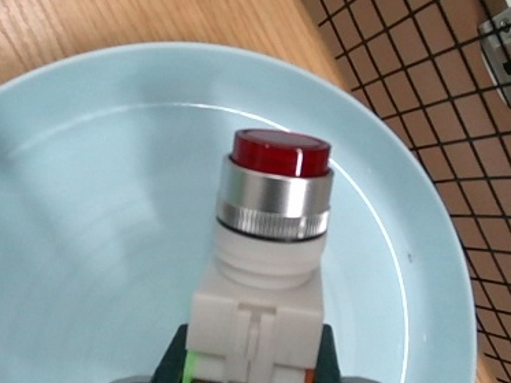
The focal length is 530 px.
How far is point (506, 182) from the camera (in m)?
0.415
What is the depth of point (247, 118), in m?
0.168
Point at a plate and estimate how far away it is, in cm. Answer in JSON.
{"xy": [25, 257], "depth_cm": 14.5}
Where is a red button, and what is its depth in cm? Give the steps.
Position in the image: (265, 151)
Edge pixels: (234, 145), (328, 161)
Size in pixels = √((328 − 234)² + (161 − 145)²) = 95 px
Actual size ≈ 2.1 cm
Distance = focal length × actual size / size in pixels = 530 × 2.1 / 95 = 11.7 cm
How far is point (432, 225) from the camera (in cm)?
17.7
